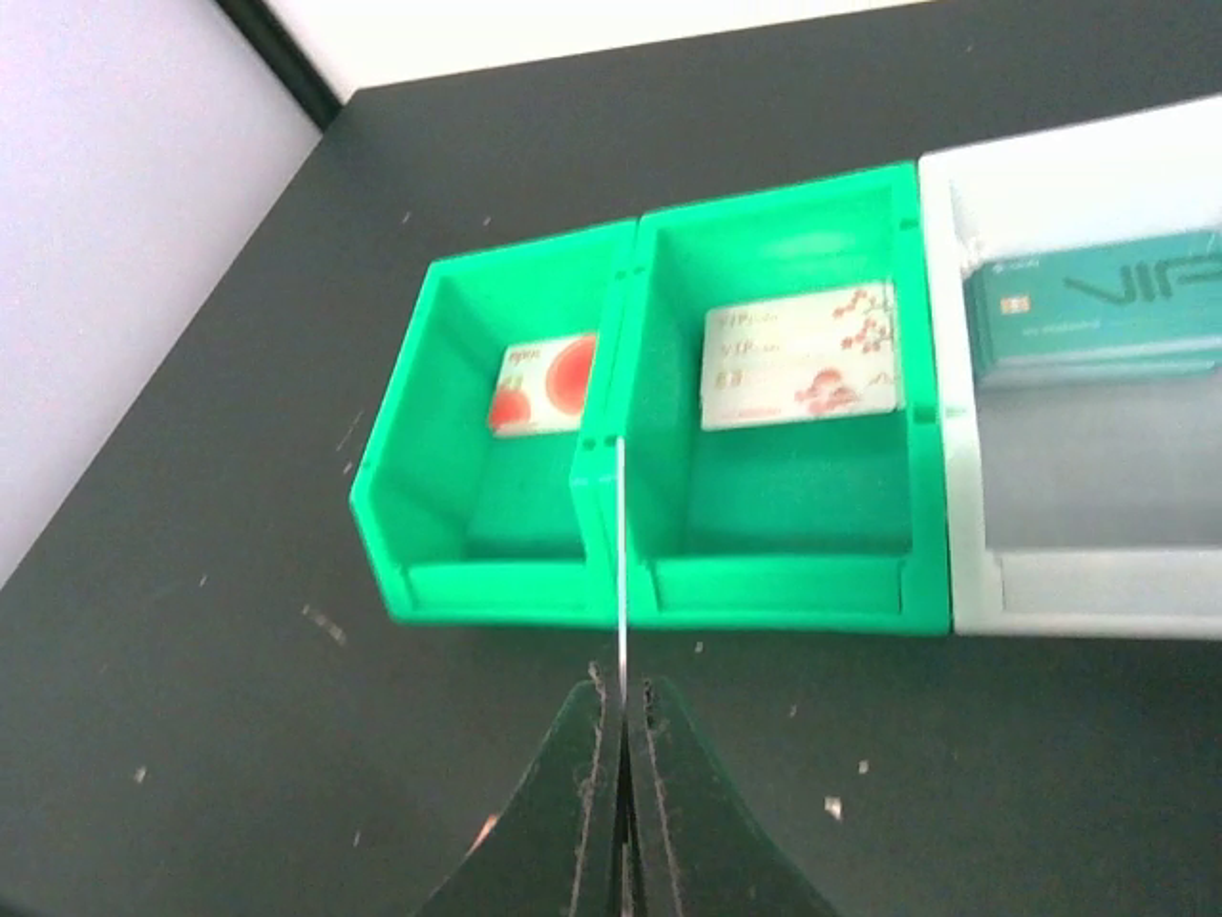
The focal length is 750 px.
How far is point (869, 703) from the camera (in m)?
0.282
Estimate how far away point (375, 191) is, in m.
0.626
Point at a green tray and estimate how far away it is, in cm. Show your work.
Location: (482, 526)
Edges: (480, 621), (499, 249)
Span in the image = sqrt((499 - 480)**2 + (621 - 249)**2) = 372 px
Physical span ~ 18.5 cm
Depth = focal length * physical span / span in the image = 750 * 18.5 / 372 = 37.3 cm
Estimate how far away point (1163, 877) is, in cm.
22.5
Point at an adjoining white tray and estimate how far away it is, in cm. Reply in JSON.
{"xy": [1083, 488], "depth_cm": 28.8}
